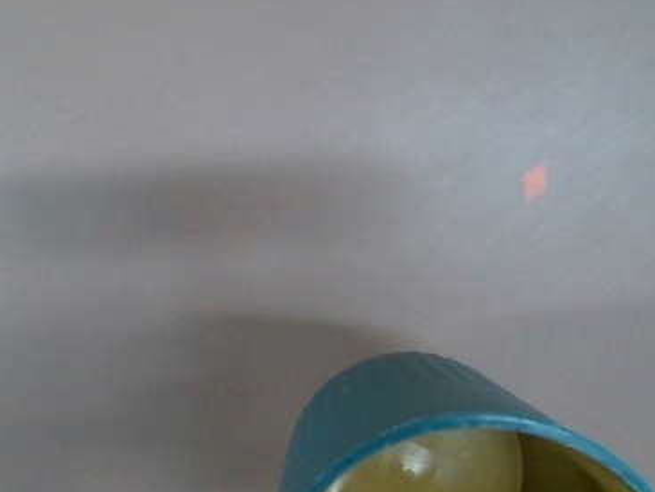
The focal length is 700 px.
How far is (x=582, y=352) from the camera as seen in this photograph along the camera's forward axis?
27.2 cm

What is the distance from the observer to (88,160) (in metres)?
0.274

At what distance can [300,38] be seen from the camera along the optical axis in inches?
10.57

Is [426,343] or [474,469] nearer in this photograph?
[474,469]

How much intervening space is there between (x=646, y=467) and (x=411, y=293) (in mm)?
120

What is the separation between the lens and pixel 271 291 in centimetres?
27.5

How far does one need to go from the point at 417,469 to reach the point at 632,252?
13.3cm

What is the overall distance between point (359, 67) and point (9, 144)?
0.460 ft

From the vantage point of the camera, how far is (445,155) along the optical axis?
27.0cm

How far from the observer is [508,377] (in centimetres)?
27.4

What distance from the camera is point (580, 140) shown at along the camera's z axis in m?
0.267

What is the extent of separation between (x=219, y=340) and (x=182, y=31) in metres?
0.120

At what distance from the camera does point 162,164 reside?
10.76 inches

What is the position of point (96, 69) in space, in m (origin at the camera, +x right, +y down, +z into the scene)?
(-0.089, -0.068, 0.272)

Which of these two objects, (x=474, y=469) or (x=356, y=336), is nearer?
(x=474, y=469)

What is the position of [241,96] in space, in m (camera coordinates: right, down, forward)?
(-0.033, -0.057, 0.271)

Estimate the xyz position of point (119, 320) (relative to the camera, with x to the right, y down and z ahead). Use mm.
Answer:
(-84, 30, 278)

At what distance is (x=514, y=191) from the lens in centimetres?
27.0

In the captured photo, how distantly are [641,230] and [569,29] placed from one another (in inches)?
3.17

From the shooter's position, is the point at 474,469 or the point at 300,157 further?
the point at 300,157

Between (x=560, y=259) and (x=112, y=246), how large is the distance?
17.6 cm
